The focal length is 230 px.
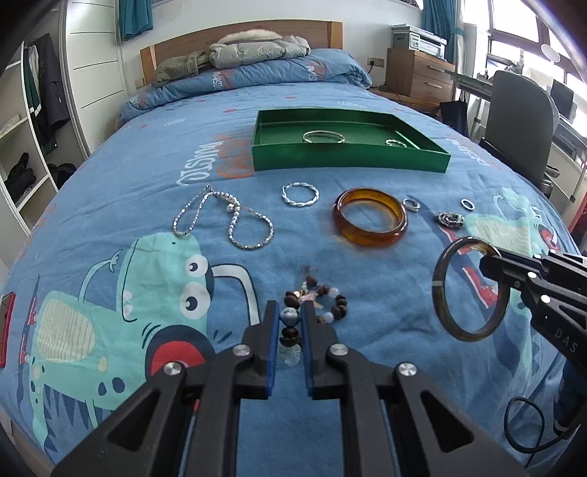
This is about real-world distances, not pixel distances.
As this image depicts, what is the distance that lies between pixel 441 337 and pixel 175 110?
1055mm

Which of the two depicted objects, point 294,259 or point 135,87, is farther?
point 135,87

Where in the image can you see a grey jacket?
(256, 50)

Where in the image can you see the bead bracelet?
(312,296)

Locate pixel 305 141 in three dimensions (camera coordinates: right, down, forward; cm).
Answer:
(2.3, -17.0, 33.4)

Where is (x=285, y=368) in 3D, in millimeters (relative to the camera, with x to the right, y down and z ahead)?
(-3, 79, 133)

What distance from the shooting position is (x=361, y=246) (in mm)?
193

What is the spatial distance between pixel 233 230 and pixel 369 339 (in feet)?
0.503

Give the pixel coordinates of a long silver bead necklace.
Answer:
(236,211)

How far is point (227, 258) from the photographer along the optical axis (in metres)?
0.191

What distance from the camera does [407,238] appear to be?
0.195m

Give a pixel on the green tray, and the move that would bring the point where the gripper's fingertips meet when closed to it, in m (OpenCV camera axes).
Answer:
(349, 161), offset (0.077, -0.147, 0.143)

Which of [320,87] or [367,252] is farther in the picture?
[320,87]

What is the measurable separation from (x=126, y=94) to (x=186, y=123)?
5.103ft

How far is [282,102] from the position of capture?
1.952 ft

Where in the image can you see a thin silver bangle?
(323, 137)

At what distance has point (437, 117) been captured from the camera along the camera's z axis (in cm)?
140.5

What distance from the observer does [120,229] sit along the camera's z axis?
0.729 ft

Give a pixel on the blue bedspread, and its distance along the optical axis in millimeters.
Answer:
(109, 191), 294 millimeters

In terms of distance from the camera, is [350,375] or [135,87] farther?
[135,87]

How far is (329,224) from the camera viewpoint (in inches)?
8.34

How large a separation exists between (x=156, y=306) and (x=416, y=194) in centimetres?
30.0

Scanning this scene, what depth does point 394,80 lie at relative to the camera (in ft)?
4.572
